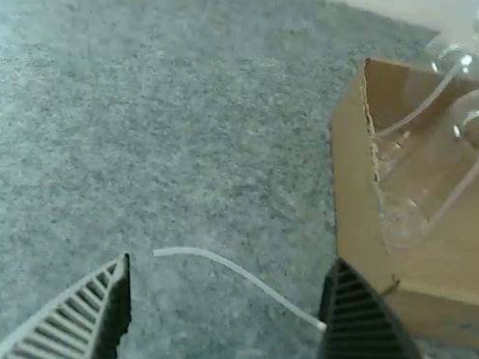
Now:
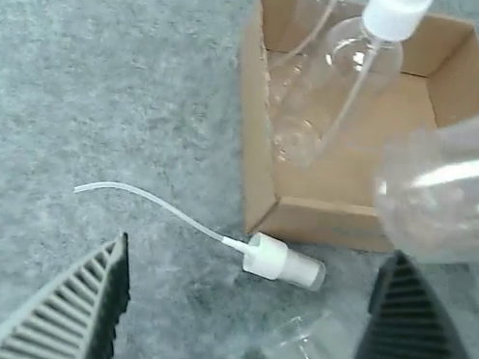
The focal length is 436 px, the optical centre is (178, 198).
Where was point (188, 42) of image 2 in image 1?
[277, 113]
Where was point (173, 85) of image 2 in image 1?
[260, 153]
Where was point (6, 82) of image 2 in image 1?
[91, 140]
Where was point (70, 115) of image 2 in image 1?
[151, 176]
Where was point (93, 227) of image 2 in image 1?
[167, 296]
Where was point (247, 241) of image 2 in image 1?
hidden
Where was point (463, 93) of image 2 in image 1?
out of view
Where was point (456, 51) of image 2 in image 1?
out of view
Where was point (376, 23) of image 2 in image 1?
out of view
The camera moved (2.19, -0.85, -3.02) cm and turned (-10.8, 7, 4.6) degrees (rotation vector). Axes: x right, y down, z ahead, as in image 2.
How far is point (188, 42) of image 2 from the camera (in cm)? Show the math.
Same point in image 1: (277, 113)
Lens distortion: small
Corrected for the turn = (277, 113) rotated by (10.8, -7, -4.6) degrees = (215, 20)
Shift in x = 215 − 188 = 27 px
Pixels from centre = 215 − 178 = 37 px
Depth = (focal length × move right − pixels from centre × move ahead) ÷ shift = (436 × 2.19 − 37 × (-3.02)) ÷ 27 = (954.84 − (-111.74)) ÷ 27 = 1066.58 ÷ 27 = 39.5 cm
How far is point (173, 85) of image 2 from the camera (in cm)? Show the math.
Same point in image 1: (260, 153)
Lens distortion: small
Corrected for the turn = (260, 153) rotated by (10.8, -7, -4.6) degrees = (201, 64)
Shift in x = 201 − 173 = 28 px
Pixels from centre = 201 − 178 = 23 px
Depth = (focal length × move right − pixels from centre × move ahead) ÷ shift = (436 × 2.19 − 23 × (-3.02)) ÷ 28 = (954.84 − (-69.46)) ÷ 28 = 1024.3 ÷ 28 = 36.6 cm
